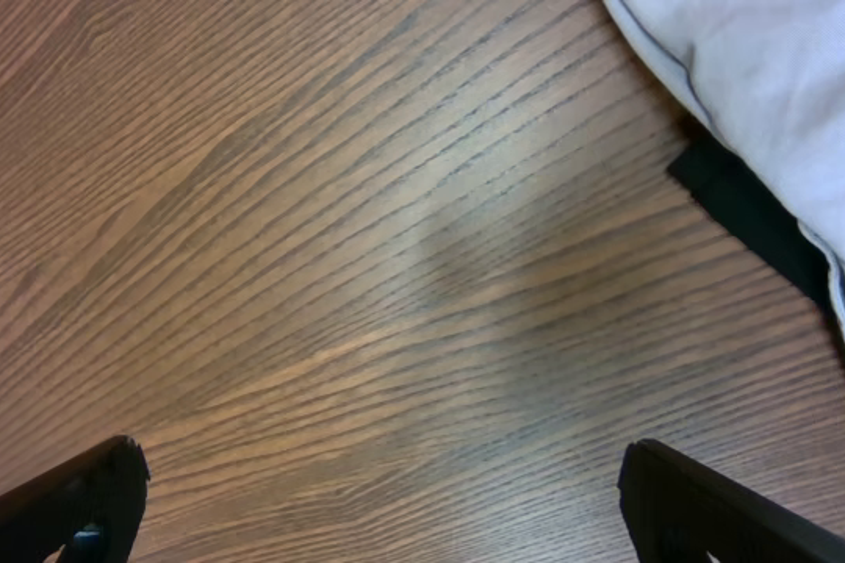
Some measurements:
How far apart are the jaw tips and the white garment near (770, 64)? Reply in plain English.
From the end effector fingertips to the white garment it is 0.168 m.
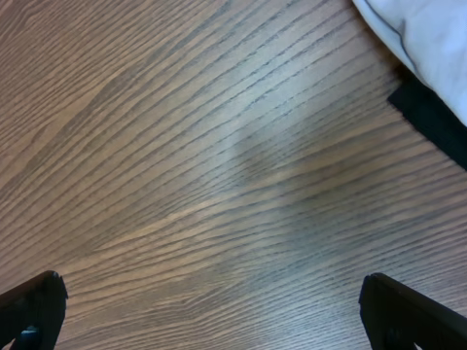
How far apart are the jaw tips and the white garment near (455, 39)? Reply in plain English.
From the end effector fingertips to the white garment it is 0.168 m.
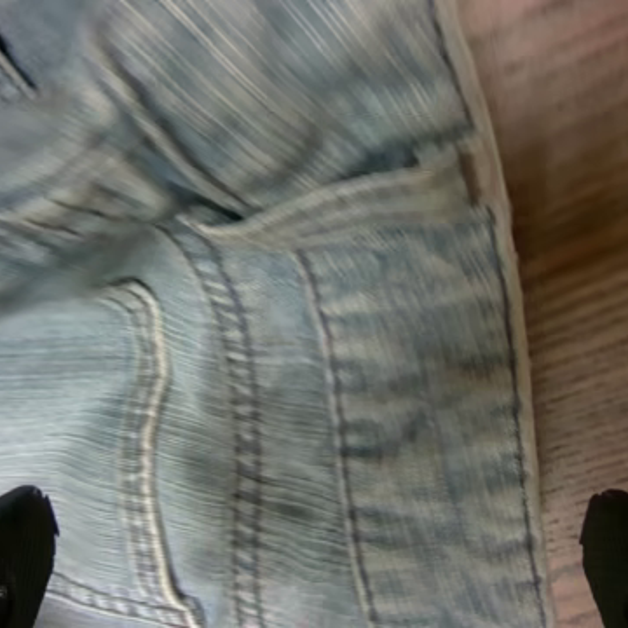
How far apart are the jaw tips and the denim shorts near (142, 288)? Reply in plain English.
From the end effector fingertips to the denim shorts it is 0.092 m.
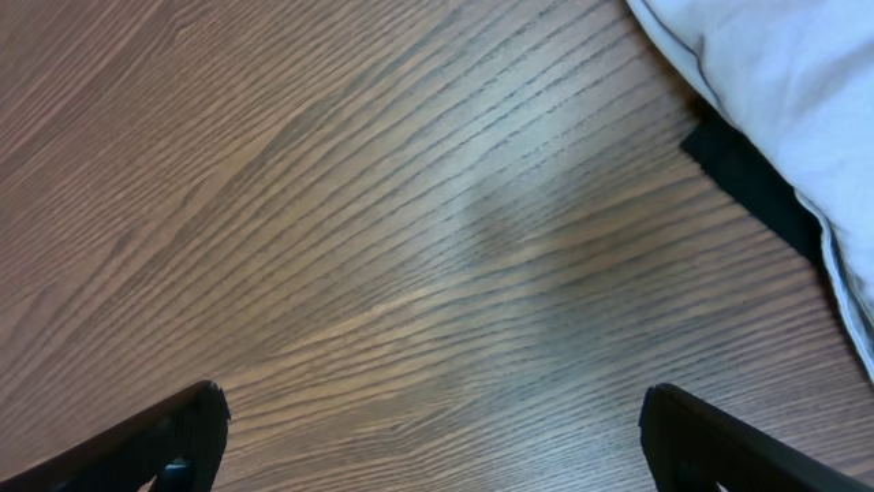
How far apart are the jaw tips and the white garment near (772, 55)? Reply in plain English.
From the end effector fingertips to the white garment it is 0.168 m.
